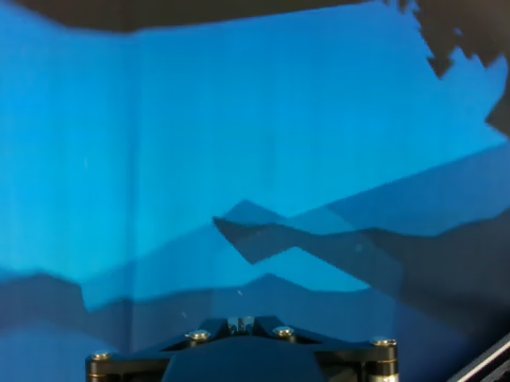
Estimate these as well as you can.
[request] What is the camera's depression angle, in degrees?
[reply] 75
